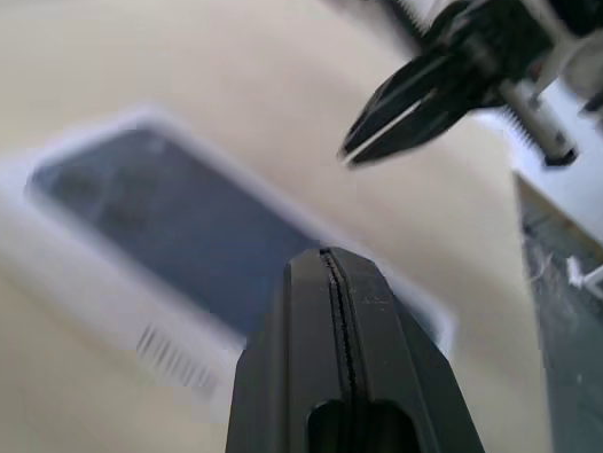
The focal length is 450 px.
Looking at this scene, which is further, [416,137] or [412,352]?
[416,137]

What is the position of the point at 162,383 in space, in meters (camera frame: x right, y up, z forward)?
(-0.044, -0.050, 0.142)

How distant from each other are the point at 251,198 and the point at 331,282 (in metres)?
0.143

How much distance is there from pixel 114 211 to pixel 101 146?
0.039 meters

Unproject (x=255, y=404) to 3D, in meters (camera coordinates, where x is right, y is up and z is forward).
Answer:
(-0.006, -0.024, 0.062)

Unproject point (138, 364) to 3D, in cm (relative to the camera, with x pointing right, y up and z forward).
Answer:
(-5.2, -4.4, 14.1)

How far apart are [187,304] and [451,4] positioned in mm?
168

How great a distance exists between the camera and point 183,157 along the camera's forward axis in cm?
21.0

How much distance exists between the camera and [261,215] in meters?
0.212

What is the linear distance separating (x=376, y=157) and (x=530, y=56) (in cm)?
7.7

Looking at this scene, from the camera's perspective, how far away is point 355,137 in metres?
0.175

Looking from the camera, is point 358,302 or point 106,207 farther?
point 106,207

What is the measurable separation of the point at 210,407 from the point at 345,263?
0.090 m

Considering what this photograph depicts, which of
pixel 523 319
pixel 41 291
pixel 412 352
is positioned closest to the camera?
pixel 412 352

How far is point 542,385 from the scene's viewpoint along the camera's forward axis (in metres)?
0.270

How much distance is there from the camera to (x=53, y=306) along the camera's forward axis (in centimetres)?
13.9

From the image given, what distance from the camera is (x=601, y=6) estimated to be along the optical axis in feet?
0.587

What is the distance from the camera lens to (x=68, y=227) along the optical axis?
14.8 cm

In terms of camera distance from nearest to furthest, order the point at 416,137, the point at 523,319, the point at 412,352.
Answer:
1. the point at 412,352
2. the point at 416,137
3. the point at 523,319

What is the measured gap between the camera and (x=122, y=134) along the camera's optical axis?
197 mm

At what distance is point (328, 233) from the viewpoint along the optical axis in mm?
233

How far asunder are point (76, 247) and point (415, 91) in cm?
13.8

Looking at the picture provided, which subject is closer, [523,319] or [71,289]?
[71,289]
